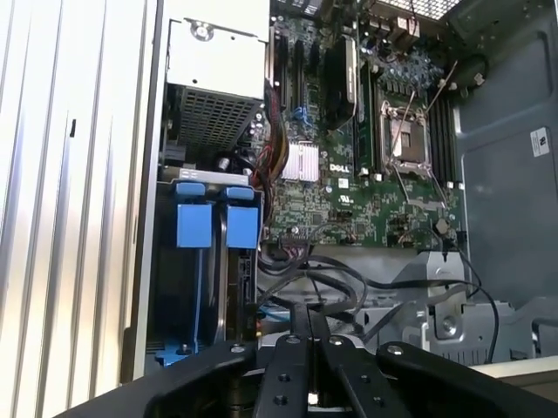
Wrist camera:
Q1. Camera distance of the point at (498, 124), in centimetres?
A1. 43.9 centimeters.

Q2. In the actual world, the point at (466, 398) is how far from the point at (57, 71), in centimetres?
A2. 42.4 centimeters.

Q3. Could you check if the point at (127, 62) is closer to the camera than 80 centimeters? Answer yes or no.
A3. Yes.

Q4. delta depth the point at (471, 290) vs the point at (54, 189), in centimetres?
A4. 10.1 centimeters.

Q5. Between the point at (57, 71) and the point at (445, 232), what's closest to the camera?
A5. The point at (57, 71).

